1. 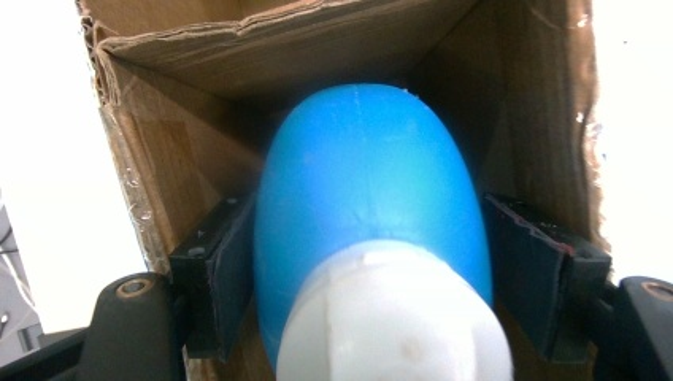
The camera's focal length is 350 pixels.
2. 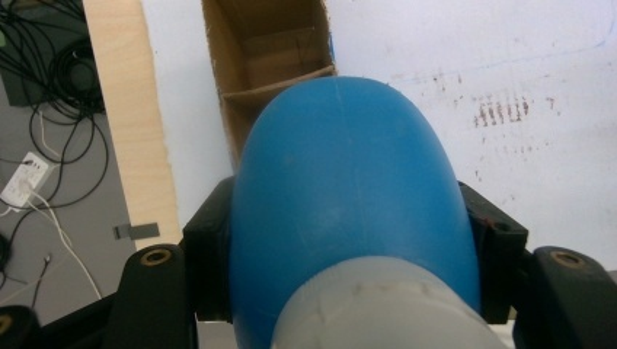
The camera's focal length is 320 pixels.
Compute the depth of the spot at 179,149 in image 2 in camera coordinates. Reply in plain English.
Roughly 44.2 cm.

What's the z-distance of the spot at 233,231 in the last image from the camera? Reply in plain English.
The depth is 7.9 cm.

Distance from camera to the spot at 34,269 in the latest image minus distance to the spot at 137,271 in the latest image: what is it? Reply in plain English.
It's 113.6 cm farther away.

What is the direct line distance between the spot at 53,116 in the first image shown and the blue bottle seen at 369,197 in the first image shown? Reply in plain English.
28.8 cm

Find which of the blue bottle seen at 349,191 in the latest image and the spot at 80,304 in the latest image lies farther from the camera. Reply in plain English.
The spot at 80,304 in the latest image is the farther one.

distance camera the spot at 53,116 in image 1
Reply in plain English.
Maybe 25.4 cm.

